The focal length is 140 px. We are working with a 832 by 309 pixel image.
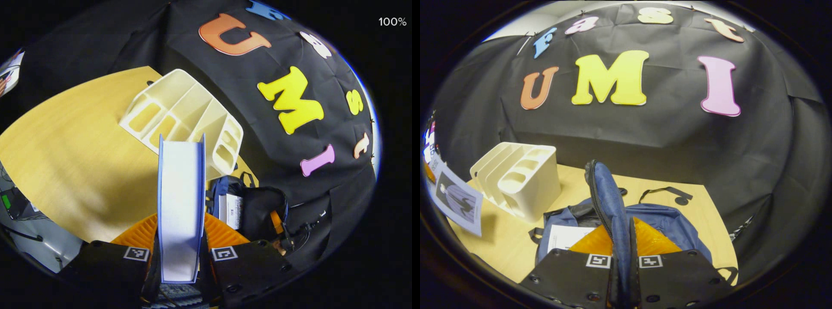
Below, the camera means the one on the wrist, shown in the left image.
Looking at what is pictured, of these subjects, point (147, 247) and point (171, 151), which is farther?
point (171, 151)

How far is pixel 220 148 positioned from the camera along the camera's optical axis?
16.22 inches

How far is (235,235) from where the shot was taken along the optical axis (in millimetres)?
94

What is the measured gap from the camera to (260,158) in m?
0.80

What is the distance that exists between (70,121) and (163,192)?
32.8cm

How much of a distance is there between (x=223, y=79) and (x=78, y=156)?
62.9cm

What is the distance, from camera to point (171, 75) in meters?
0.34

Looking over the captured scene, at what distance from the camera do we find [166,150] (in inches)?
4.74

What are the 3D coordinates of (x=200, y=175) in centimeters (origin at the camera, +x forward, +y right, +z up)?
(12.1, -0.5, -2.2)

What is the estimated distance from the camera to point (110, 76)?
32.5 centimetres

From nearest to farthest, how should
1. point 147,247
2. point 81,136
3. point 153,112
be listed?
1. point 147,247
2. point 81,136
3. point 153,112

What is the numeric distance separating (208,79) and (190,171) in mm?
582

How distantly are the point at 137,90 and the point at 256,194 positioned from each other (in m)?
0.65

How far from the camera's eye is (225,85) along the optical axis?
0.55 meters

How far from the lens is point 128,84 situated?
372 mm

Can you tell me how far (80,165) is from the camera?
0.20 meters

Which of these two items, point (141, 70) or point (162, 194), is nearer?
point (162, 194)

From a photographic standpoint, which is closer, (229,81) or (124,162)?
(124,162)

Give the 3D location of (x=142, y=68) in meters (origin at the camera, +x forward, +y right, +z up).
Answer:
(0.459, -0.268, 0.460)

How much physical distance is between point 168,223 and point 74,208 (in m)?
0.23

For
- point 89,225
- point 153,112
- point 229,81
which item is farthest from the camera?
point 229,81

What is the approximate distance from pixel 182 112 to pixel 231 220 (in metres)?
0.49

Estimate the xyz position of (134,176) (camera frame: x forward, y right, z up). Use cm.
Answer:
(29.5, -17.3, -6.1)
